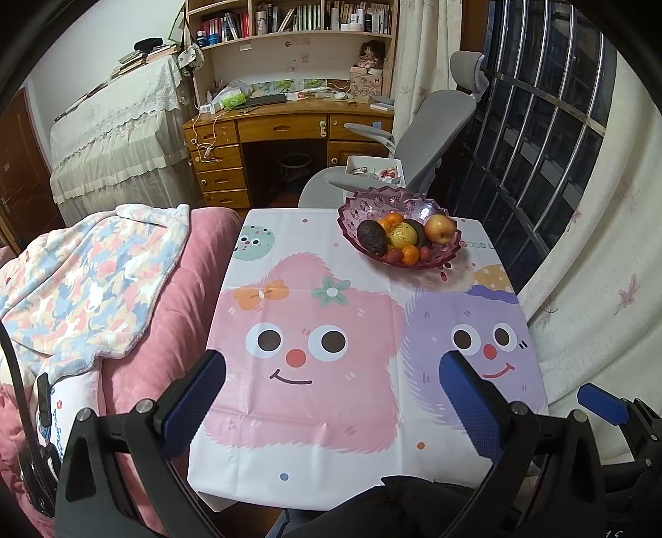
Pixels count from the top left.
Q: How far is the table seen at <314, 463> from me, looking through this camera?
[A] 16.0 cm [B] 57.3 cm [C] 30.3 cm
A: C
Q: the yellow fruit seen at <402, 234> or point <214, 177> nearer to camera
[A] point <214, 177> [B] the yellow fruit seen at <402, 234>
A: B
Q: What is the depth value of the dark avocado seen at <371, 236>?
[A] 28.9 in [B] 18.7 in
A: B
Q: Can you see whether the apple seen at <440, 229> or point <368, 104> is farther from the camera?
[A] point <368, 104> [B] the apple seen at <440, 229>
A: A
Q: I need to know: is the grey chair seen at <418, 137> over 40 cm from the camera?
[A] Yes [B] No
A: A
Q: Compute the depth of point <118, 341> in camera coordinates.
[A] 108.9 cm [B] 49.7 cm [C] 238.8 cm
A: B
